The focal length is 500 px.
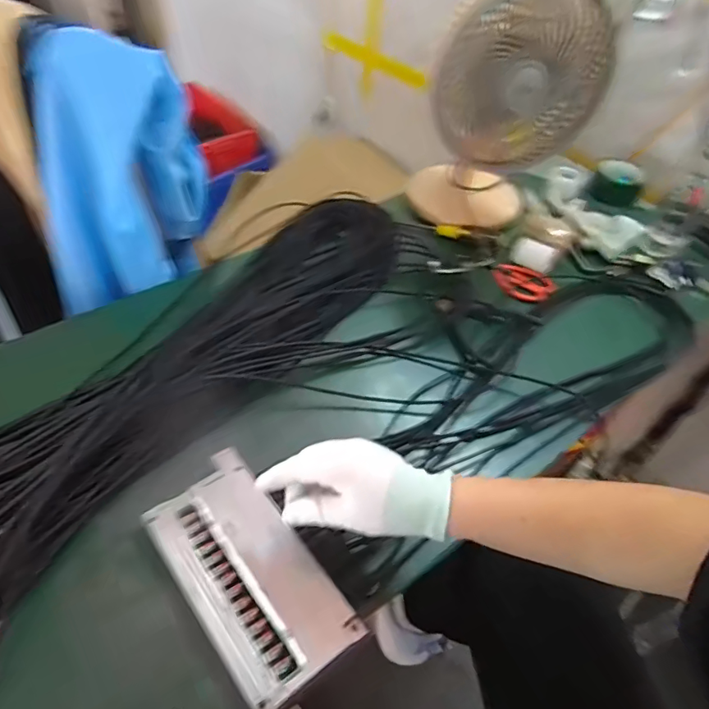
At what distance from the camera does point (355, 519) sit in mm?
375

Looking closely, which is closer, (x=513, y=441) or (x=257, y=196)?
(x=513, y=441)

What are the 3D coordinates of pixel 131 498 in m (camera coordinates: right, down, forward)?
(-0.206, 0.134, 0.451)

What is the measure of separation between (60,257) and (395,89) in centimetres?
124.0

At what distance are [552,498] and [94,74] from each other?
646 millimetres

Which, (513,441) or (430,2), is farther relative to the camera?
(430,2)

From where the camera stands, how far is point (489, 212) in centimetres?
87.7

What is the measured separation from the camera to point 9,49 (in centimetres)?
60.3

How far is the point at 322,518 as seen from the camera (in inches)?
14.86

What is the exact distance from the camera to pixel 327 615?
0.394 meters

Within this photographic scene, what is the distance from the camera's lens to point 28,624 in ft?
1.255

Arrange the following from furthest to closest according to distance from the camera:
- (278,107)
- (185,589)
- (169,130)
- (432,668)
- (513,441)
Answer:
1. (278,107)
2. (432,668)
3. (169,130)
4. (513,441)
5. (185,589)

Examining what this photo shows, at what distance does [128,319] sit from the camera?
0.732 metres

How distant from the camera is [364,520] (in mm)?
372

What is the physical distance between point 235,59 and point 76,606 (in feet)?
6.544

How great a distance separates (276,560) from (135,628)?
125 mm

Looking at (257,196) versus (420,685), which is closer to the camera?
(420,685)

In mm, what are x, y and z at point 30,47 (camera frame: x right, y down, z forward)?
(-361, -339, 577)

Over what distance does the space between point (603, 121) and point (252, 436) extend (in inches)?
45.25

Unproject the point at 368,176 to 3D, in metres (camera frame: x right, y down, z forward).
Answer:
(0.037, -0.501, 1.457)

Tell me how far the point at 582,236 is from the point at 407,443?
472mm

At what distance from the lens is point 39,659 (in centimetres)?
37.2

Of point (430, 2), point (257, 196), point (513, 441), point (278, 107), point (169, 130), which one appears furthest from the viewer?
point (278, 107)
